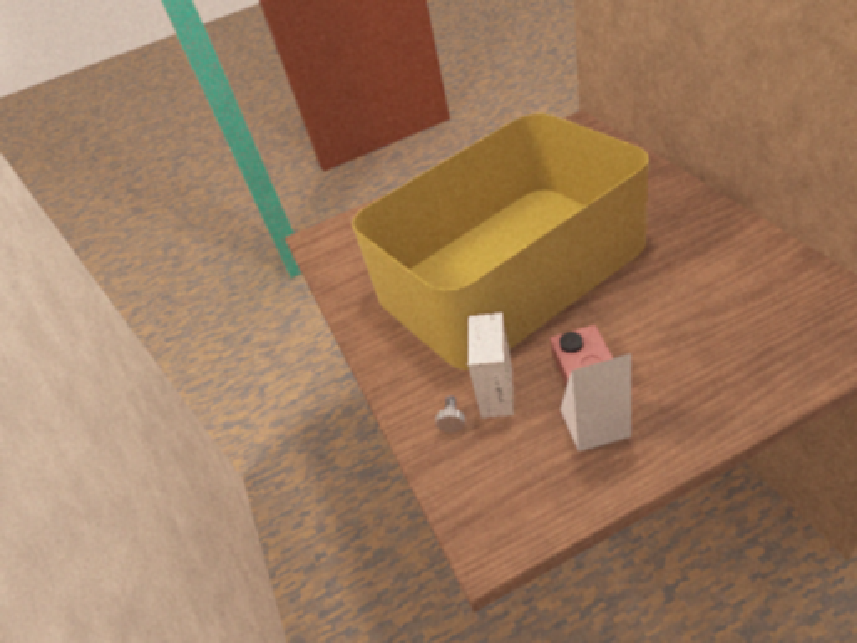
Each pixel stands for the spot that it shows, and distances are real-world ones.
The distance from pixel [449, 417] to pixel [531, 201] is 522 millimeters.
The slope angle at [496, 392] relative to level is 90°.
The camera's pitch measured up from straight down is 47°.
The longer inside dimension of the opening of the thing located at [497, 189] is 399 millimeters.
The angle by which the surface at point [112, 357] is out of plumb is 0°.
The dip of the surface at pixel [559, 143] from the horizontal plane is 90°.
